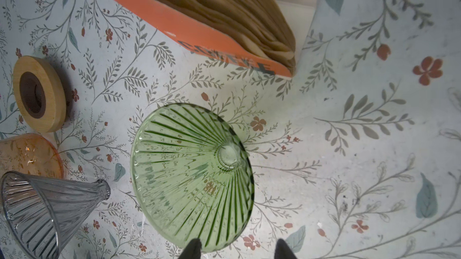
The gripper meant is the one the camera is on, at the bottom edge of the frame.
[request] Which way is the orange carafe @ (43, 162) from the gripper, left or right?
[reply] left
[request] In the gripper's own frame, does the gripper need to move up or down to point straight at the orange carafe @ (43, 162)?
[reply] down
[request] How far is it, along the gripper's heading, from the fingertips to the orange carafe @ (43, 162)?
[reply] about 21.2 centimetres
